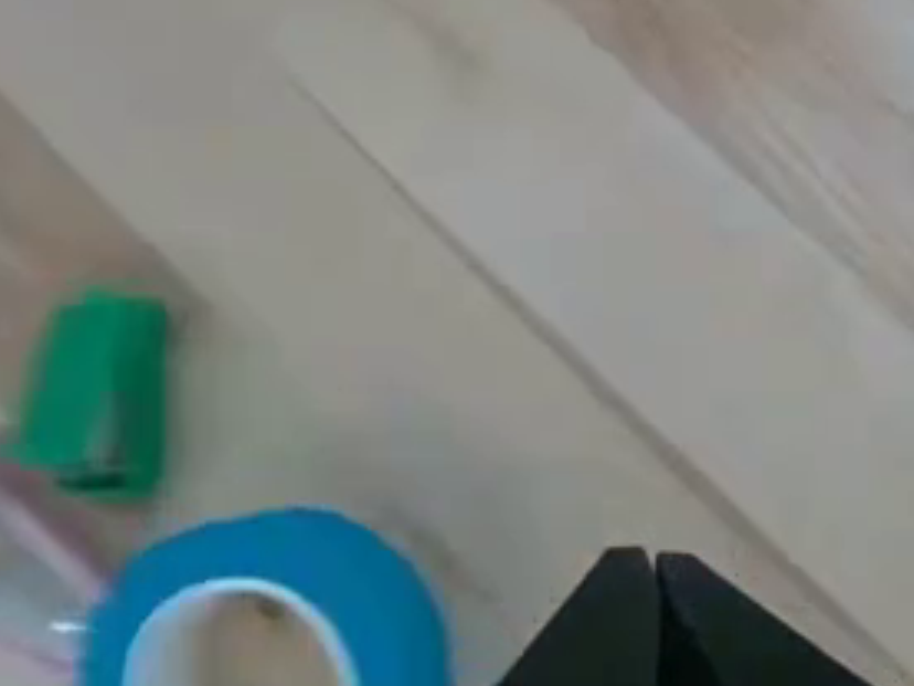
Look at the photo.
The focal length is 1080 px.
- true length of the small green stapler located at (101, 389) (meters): 0.038
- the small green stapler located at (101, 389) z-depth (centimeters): 19.1
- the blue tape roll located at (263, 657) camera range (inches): 8.2
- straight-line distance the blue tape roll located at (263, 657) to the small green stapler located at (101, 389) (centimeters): 5.9
